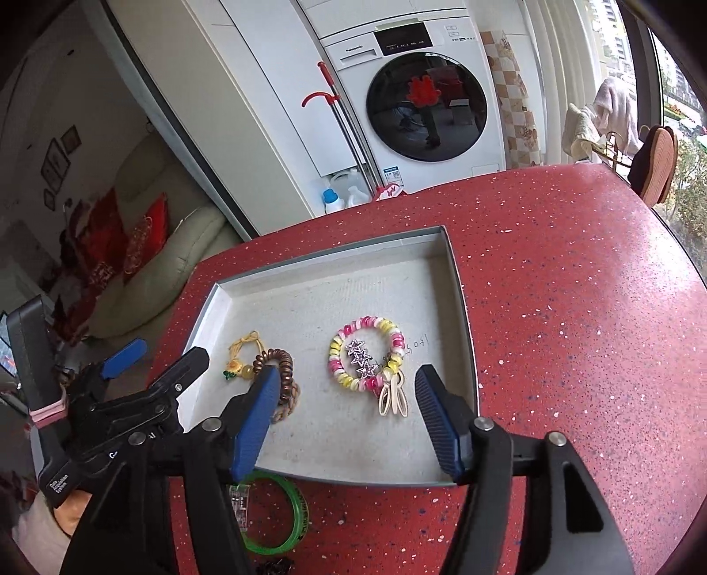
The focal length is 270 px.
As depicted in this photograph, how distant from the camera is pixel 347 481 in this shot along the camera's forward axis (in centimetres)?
13.4

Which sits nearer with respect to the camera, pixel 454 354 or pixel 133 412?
pixel 133 412

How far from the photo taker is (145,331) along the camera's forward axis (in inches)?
39.43

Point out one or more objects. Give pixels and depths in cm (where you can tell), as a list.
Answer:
- red counter (574, 309): 16.7 cm
- green bangle (278, 518)
- pink-and-yellow coil (366, 354): 21.5 cm
- small clear clip (238, 502)

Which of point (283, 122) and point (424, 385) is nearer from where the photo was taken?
point (424, 385)

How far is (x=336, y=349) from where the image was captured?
229 millimetres

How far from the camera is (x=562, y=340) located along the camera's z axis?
0.16 meters

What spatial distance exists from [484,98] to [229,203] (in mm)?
1131

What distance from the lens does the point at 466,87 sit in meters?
0.74

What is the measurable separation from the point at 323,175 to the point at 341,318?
1.13 meters

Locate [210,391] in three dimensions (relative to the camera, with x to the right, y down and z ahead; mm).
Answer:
(-151, 100, 266)

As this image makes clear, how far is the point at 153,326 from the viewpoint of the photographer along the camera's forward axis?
38.56 inches

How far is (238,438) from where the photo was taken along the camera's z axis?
2.71 inches

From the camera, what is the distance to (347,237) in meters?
0.34

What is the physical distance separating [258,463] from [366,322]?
0.16 metres

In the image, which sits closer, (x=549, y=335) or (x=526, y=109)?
(x=549, y=335)

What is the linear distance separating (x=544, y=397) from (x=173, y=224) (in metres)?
1.53

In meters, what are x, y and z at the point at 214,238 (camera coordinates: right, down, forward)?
(-0.521, -0.252, 0.964)
